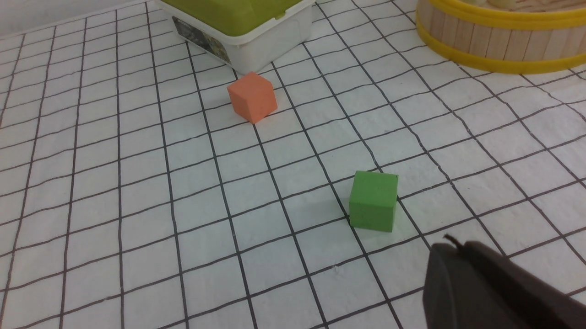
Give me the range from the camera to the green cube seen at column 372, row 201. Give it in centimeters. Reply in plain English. The camera sees the green cube seen at column 372, row 201 at a depth of 32.0 centimeters.
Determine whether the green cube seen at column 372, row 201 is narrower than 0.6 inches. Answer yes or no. No.
